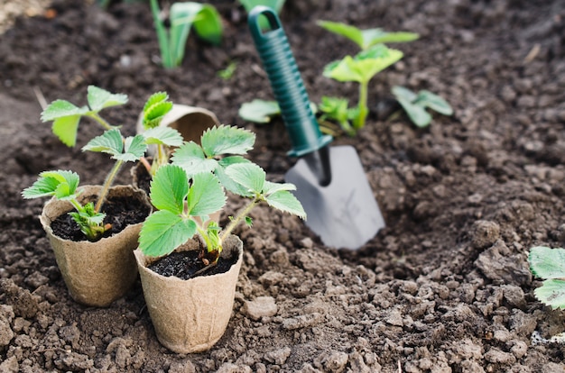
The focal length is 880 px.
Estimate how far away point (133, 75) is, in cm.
94.6
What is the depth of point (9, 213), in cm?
73.7
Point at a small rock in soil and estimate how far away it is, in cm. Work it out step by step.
Position in the image: (260, 307)
Edge pixels: (242, 310), (276, 305)
Size in the image = √((276 − 242)² + (310 − 305)²) = 34 px
Real size ≈ 2.6 cm
Distance from the camera = focal length × real size ÷ size in the image = 880 × 2.6 ÷ 34 = 67.3 cm
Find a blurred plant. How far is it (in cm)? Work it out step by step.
Position in the image: (359, 69)
Edge pixels: (338, 123), (375, 28)
Size in the image = √((375 − 338)² + (123 − 28)²) = 102 px
Real size ≈ 9.9 cm
Distance from the camera = focal length × real size ÷ size in the image = 880 × 9.9 ÷ 102 = 85.4 cm
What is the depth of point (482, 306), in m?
0.655
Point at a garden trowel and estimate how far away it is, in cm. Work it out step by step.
Position in the image: (317, 160)
Edge pixels: (255, 7), (358, 247)
Size in the image = √((358 − 255)² + (247 − 7)²) = 261 px
Real size ≈ 23.6 cm
Distance from the camera = focal length × real size ÷ size in the image = 880 × 23.6 ÷ 261 = 79.6 cm
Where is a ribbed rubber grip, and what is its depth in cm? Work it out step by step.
Position in the image: (287, 83)
Edge pixels: (258, 7), (310, 151)
Size in the image = √((310 − 258)² + (151 − 7)²) = 153 px
Real size ≈ 13.7 cm
Distance from the camera = focal length × real size ÷ size in the image = 880 × 13.7 ÷ 153 = 78.8 cm
